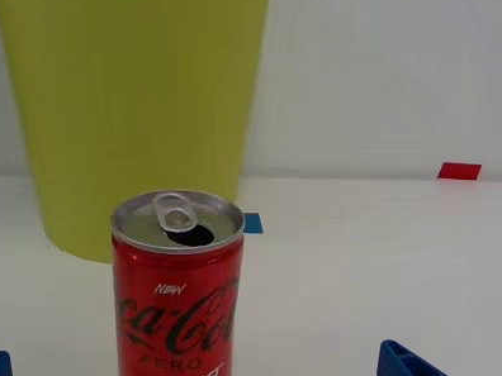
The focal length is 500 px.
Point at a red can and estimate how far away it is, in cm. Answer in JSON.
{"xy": [176, 317], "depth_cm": 18.4}
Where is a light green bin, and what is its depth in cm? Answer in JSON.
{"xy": [127, 52], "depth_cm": 28.1}
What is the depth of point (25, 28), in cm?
28.8
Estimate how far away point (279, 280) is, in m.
0.347
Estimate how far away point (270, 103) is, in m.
0.491
